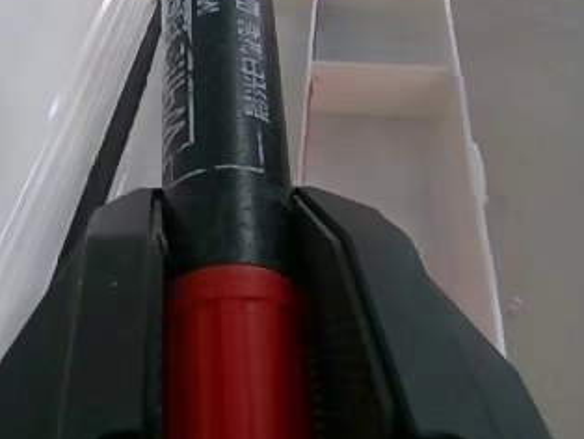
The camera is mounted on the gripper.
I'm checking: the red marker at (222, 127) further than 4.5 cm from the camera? yes
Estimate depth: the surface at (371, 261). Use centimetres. About 7.7 cm.
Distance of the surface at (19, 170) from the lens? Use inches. It's 5.9 in away.
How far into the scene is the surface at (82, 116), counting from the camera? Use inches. 6.8 in from the camera.
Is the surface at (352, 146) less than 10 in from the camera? yes
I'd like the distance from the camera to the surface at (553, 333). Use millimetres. About 172 mm.
